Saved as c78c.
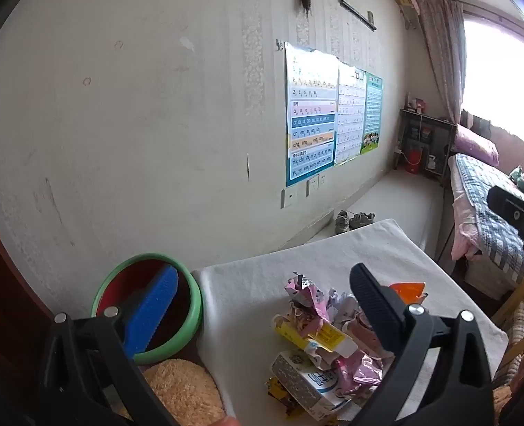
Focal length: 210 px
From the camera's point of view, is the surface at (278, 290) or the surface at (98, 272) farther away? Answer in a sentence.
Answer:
Of the two, the surface at (98, 272) and the surface at (278, 290), the farther is the surface at (98, 272).
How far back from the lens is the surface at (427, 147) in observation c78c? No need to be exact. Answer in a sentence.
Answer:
Measured from the camera, the surface at (427, 147) in observation c78c is 175 cm away.
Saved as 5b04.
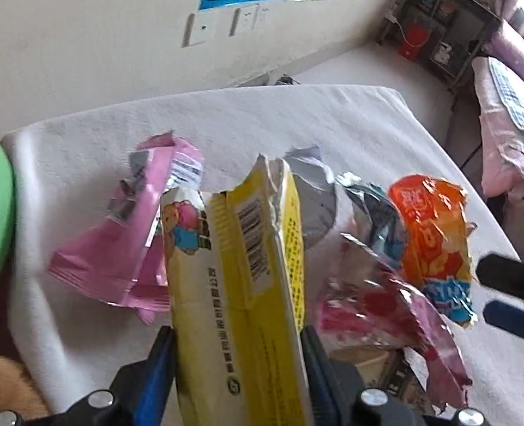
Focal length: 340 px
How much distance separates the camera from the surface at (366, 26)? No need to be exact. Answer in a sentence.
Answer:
The distance from the camera to the surface at (366, 26) comes out to 170 cm.
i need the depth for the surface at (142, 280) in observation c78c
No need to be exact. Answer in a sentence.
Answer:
The camera is separated from the surface at (142, 280) in observation c78c by 39 cm.
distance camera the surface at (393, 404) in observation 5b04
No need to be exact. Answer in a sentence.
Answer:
The estimated depth of the surface at (393, 404) in observation 5b04 from the camera is 7 cm.
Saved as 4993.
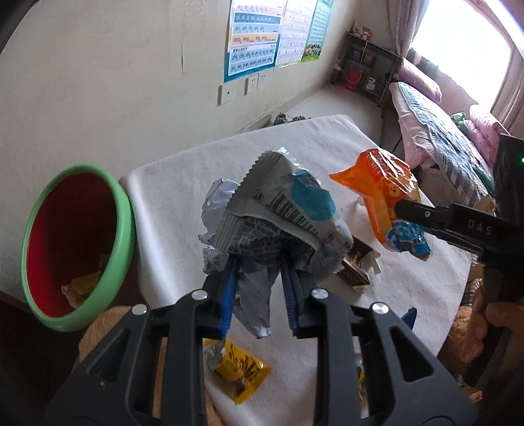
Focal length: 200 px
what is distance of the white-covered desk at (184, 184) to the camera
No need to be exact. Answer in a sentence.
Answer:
The depth of the white-covered desk at (184, 184) is 27 cm.
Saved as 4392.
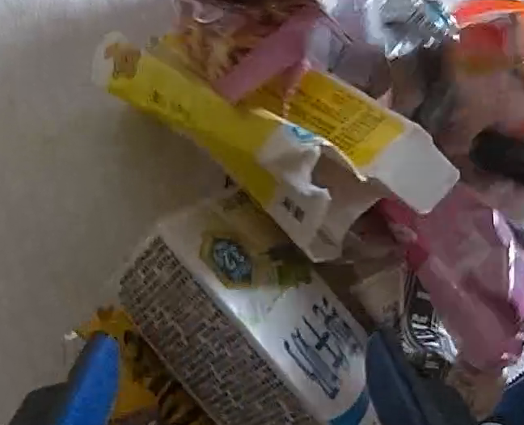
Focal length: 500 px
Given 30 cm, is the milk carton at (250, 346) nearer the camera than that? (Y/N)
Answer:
Y
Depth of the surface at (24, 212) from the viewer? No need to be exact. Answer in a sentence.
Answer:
Along the camera's viewing axis, the surface at (24, 212) is 18 cm out.
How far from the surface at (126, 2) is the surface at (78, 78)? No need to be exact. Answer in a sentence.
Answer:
The distance of the surface at (78, 78) from the surface at (126, 2) is about 6 cm.
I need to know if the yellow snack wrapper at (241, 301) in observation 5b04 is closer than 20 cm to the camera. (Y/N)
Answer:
Y
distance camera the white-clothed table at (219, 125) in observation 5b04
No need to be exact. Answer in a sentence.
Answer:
From the lens, the white-clothed table at (219, 125) in observation 5b04 is about 31 cm away.
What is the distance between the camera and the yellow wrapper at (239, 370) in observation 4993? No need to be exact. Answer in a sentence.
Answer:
The camera depth at the yellow wrapper at (239, 370) in observation 4993 is 13 cm.
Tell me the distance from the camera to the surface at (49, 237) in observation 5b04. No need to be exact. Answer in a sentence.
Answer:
The surface at (49, 237) in observation 5b04 sits 20 cm from the camera.
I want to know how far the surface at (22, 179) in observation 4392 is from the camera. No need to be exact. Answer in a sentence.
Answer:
In camera coordinates, the surface at (22, 179) in observation 4392 has a depth of 19 cm.
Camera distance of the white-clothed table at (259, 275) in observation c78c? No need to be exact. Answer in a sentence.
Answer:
From where the picture was taken, the white-clothed table at (259, 275) in observation c78c is about 40 cm away.
